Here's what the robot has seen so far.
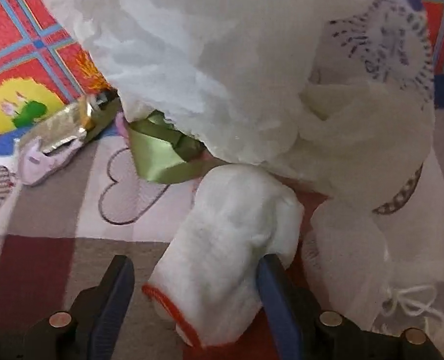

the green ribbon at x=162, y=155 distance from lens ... 158 mm
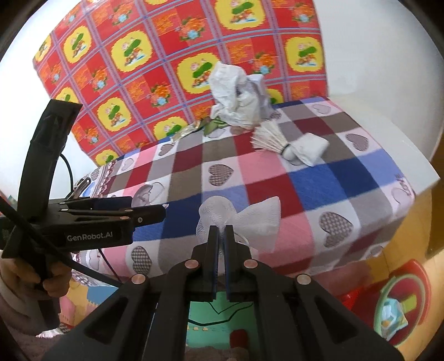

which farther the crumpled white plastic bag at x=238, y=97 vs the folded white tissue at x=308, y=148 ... The crumpled white plastic bag
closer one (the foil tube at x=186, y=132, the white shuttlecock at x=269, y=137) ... The white shuttlecock
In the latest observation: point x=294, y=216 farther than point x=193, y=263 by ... 136 mm
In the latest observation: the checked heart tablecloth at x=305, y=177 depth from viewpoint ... 248 mm
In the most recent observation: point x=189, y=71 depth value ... 365 mm
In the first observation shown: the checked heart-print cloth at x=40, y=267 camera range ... 161 mm
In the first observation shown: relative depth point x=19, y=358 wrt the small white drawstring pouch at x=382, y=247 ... -47 mm
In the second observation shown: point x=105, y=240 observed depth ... 92 mm
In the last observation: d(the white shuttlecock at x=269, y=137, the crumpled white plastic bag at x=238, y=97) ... 115 mm
